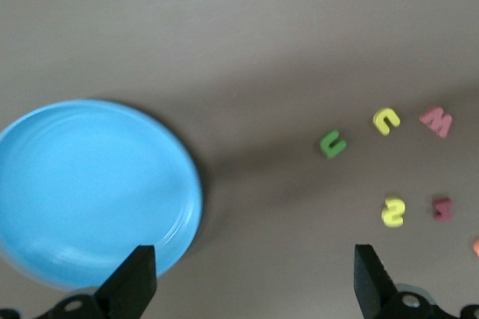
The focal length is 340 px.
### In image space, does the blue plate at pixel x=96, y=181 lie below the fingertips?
No

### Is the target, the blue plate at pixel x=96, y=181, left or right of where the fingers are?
Left

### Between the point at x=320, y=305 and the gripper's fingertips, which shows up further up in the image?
The gripper's fingertips

